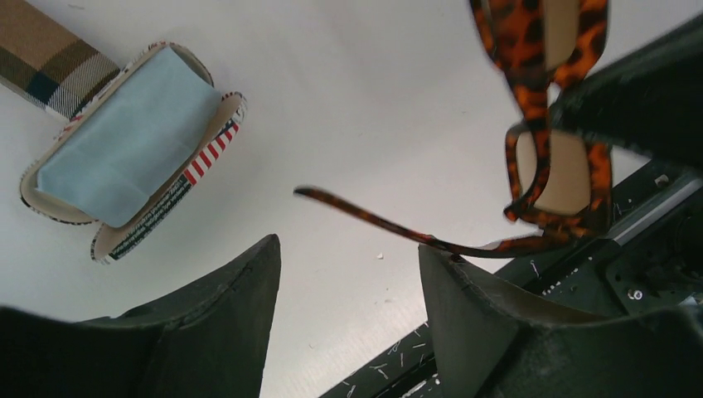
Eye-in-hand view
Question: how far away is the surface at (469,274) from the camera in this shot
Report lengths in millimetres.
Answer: Roughly 100 mm.

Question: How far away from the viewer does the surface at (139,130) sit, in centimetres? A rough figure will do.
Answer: Its depth is about 27 cm.

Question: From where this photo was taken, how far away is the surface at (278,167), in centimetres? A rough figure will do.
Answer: Roughly 31 cm.

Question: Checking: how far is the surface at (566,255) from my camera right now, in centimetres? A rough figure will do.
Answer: 34 cm from the camera.

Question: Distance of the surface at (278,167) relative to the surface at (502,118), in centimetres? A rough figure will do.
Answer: roughly 21 cm

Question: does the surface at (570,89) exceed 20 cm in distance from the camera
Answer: No.

